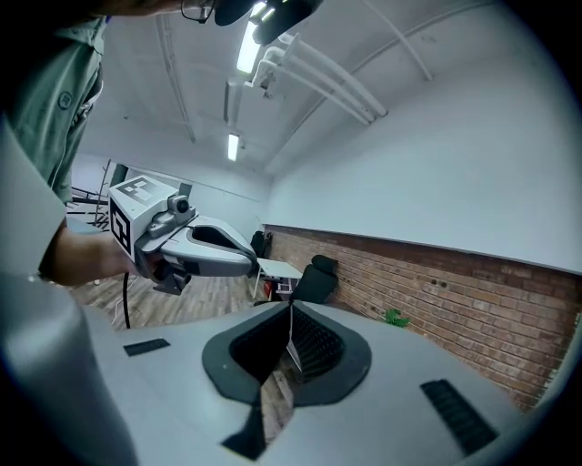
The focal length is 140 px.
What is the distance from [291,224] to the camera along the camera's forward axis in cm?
245.6

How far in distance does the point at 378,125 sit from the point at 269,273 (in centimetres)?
216.9

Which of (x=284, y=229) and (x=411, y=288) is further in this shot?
(x=284, y=229)

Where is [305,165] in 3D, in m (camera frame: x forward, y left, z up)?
(2.542, -0.291, 1.357)

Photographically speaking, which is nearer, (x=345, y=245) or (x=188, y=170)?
(x=345, y=245)

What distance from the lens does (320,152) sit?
212.0 cm

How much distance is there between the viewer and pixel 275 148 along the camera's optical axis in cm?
299.1

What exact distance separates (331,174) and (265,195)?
9.613ft

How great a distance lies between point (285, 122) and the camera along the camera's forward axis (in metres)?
2.116

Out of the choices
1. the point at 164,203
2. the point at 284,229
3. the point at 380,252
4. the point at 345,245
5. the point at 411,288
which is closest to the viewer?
the point at 164,203

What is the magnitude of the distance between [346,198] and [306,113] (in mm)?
1677

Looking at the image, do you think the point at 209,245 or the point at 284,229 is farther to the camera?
the point at 284,229

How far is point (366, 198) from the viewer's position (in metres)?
1.182

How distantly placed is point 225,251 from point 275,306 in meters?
0.090

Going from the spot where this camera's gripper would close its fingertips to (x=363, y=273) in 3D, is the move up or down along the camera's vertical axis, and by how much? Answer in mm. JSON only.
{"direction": "down", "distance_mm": 321}

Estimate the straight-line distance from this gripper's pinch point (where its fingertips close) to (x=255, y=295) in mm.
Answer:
2547

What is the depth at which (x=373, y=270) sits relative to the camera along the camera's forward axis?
1.093 meters

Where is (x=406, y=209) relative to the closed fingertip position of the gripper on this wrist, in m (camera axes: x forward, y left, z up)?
(0.726, -0.863, 0.230)

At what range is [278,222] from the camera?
3.023 metres

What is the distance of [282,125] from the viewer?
220.0cm

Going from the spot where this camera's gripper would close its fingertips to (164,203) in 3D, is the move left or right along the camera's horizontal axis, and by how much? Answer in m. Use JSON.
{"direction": "left", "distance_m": 0.163}

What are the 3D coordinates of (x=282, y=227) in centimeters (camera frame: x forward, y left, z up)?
(302.8, 17.8, 14.8)

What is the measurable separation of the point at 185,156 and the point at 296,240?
410.2cm

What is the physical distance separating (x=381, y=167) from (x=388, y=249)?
765 millimetres

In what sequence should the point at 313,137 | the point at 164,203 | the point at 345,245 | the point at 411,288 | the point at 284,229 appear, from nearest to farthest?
the point at 164,203 < the point at 411,288 < the point at 345,245 < the point at 313,137 < the point at 284,229

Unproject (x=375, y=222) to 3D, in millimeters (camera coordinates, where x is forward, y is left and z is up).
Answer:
(1056, -719, 95)

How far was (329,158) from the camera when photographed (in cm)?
184.7
